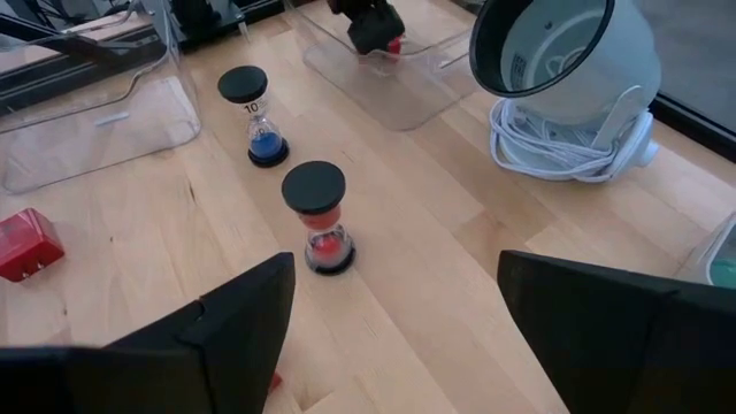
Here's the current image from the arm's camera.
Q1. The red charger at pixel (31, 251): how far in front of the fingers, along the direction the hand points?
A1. The red charger at pixel (31, 251): 211 mm.

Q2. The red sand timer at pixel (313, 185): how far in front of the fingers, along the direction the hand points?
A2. The red sand timer at pixel (313, 185): 161 mm.

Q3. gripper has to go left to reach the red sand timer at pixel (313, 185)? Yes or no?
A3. Yes.

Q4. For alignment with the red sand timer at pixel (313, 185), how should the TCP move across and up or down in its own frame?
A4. It's 49 mm to the left and 25 mm down in the gripper's frame.

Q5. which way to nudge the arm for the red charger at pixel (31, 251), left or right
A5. Confirmed: left.

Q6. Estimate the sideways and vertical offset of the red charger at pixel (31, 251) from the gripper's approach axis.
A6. The alignment correction needed for the red charger at pixel (31, 251) in the gripper frame is 322 mm to the left and 105 mm down.

